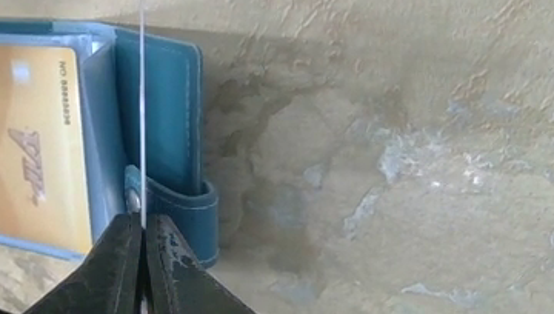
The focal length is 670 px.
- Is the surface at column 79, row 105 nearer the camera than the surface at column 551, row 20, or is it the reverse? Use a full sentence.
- Between the surface at column 551, row 20 and the surface at column 79, row 105, the nearer to the camera turns out to be the surface at column 551, row 20.
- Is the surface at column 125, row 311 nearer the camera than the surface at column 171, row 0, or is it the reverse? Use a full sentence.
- Between the surface at column 171, row 0 and the surface at column 125, row 311, the nearer to the camera turns out to be the surface at column 125, row 311.
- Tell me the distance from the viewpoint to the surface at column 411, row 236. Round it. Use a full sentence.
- Measured from the camera, the surface at column 411, row 236 is 0.23 meters away.
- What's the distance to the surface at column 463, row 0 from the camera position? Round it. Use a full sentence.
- Seen from the camera, the surface at column 463, row 0 lies at a depth of 0.21 meters.
